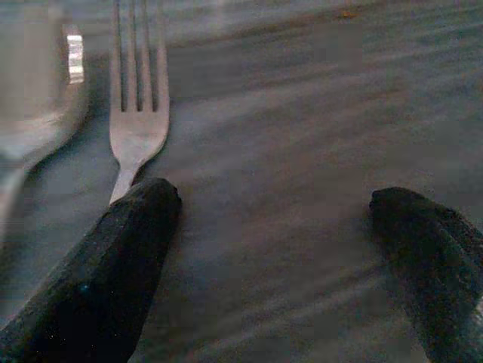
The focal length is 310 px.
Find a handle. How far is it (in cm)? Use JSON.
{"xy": [86, 315], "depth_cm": 5.6}
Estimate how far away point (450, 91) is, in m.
0.136
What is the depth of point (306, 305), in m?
0.085
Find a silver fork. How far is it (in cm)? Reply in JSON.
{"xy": [138, 128], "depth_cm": 11.7}
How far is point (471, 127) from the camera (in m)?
0.124
